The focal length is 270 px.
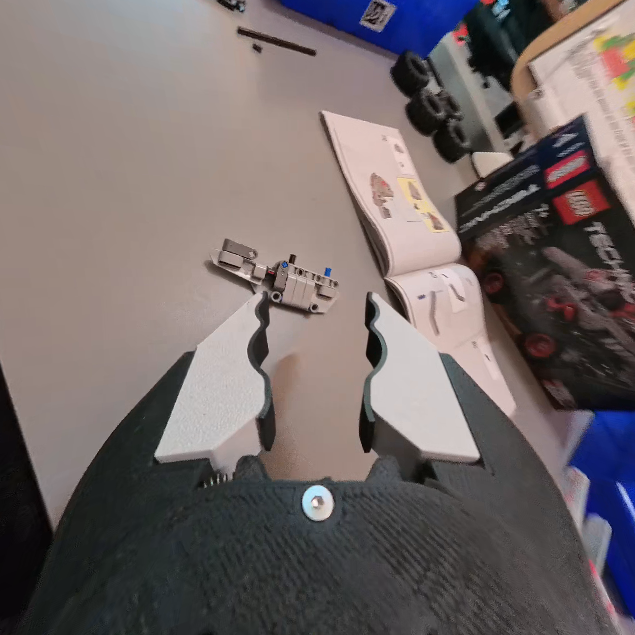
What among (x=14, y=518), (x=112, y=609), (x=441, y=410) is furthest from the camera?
(x=14, y=518)

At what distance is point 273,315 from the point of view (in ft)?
0.66

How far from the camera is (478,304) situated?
313 millimetres

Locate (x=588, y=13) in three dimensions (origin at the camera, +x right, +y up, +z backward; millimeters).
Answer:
(324, 363, -318)

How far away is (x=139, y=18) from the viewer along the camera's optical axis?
0.698 feet

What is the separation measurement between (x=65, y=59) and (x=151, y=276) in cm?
15.9

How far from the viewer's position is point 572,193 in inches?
9.94

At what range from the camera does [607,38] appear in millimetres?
312

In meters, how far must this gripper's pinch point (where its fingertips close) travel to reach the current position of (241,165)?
0.15

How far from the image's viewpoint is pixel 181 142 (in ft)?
0.66

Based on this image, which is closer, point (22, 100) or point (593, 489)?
point (22, 100)

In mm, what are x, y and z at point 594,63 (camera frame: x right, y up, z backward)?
(330, 303, -318)

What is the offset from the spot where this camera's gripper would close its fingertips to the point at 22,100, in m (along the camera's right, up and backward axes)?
(-0.177, 0.115, -0.007)

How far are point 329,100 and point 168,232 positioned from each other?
253 millimetres

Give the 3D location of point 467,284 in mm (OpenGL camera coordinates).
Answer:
(173, 37, -306)

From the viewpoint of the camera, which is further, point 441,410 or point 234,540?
point 441,410

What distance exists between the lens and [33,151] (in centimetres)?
15.5

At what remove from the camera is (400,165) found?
333mm

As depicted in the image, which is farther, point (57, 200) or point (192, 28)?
point (192, 28)

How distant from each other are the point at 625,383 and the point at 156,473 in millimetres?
439

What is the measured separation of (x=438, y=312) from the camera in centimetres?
27.6

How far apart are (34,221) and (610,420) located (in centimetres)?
65.6

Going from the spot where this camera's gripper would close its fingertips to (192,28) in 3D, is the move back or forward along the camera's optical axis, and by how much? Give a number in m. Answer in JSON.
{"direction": "forward", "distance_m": 0.083}

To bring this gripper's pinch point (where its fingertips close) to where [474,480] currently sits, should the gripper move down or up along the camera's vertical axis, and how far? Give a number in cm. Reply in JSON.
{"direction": "down", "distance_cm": 4.9}

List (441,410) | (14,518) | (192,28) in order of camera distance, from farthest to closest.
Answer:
1. (192,28)
2. (14,518)
3. (441,410)

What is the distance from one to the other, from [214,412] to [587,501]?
45.7cm

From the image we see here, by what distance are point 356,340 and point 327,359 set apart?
0.04m
